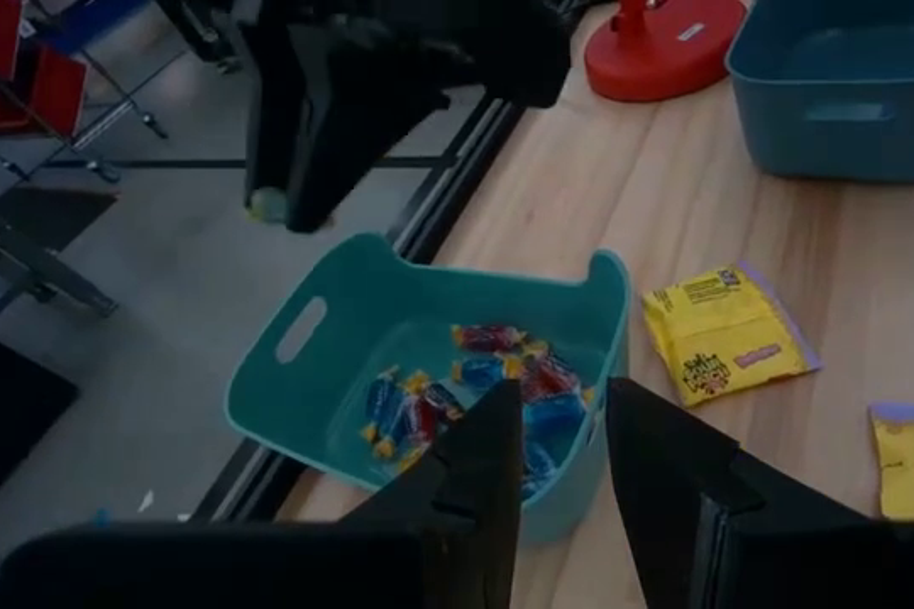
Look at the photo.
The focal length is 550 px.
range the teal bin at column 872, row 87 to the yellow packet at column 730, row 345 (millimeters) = 153
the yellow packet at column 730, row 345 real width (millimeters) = 71
